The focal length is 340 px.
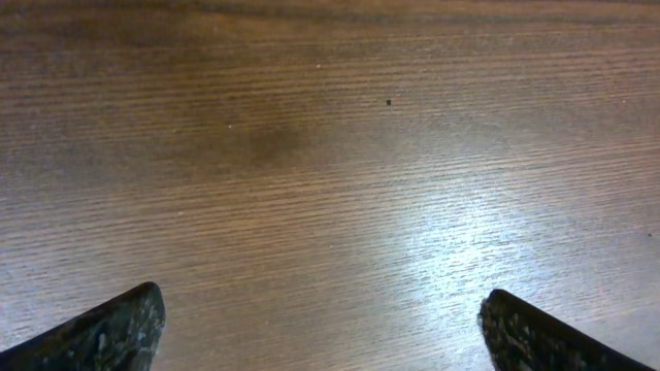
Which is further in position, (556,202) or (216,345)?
(556,202)

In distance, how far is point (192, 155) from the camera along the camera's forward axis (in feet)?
0.439

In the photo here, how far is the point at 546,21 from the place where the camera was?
153mm

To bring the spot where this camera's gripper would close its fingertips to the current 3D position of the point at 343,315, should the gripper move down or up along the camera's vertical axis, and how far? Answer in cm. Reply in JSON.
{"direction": "down", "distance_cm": 3.2}

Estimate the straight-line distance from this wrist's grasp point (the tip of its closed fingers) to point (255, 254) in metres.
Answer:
0.064

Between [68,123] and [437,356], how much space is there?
0.209 metres

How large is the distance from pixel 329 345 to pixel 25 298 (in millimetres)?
133

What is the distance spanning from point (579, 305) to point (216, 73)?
243mm

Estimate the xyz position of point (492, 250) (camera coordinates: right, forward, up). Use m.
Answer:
(0.087, 0.179, -0.035)

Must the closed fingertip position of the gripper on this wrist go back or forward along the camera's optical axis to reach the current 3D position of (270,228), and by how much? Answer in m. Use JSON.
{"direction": "forward", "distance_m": 0.053}

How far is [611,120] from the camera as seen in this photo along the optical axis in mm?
176

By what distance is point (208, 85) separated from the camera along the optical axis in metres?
0.129

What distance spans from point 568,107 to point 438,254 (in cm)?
9.9

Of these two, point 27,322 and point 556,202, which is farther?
point 556,202

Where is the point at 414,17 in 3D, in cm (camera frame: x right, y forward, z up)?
(3.5, 14.0, 7.1)

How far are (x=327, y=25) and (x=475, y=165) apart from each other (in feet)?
0.314

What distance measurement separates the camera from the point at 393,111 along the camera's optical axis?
14.8 centimetres

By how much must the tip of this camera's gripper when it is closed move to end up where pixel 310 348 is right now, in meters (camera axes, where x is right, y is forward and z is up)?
(-0.009, 0.074, -0.049)

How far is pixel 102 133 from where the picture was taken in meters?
0.125

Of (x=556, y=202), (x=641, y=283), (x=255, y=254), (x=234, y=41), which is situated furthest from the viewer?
(x=641, y=283)

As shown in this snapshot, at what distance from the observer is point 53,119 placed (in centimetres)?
12.0

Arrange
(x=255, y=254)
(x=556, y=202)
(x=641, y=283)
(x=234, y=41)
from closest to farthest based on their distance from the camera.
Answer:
(x=234, y=41) → (x=255, y=254) → (x=556, y=202) → (x=641, y=283)

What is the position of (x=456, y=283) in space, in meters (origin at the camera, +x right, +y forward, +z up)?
(0.067, 0.180, -0.053)

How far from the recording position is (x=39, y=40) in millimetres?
114

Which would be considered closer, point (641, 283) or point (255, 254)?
point (255, 254)

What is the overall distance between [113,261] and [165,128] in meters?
0.060

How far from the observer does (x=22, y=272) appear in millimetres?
131
